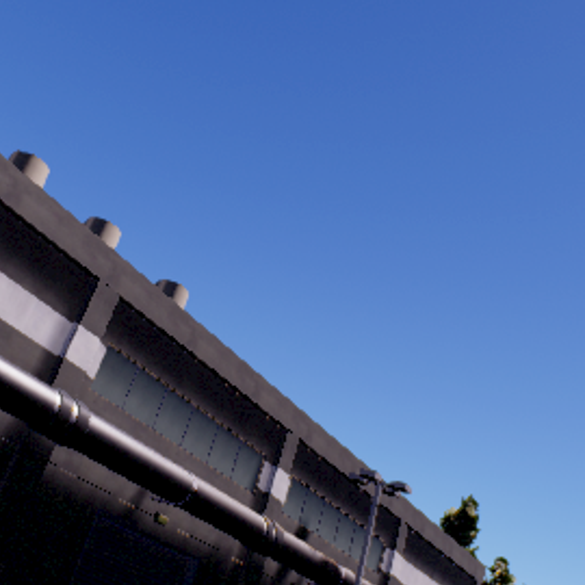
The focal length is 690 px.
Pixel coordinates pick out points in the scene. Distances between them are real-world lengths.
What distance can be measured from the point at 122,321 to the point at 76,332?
1962mm

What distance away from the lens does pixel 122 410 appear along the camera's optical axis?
66.2 feet

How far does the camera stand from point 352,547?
3184 centimetres

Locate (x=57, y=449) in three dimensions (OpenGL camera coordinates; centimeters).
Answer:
(-641, -423, -1816)

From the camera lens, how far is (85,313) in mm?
18688

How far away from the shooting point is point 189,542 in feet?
74.4

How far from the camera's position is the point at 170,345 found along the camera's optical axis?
21923mm

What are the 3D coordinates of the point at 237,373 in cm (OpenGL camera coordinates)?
(-209, -279, -2439)

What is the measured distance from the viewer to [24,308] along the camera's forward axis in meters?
17.3

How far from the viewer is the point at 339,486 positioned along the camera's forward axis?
3072 centimetres

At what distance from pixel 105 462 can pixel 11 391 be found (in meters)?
3.85

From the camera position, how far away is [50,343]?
17966 millimetres

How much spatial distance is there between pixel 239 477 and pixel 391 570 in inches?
495

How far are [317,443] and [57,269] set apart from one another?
14.4 m

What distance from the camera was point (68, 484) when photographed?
1848 centimetres

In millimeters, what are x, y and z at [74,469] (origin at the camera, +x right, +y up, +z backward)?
(-6083, -4857, -18671)
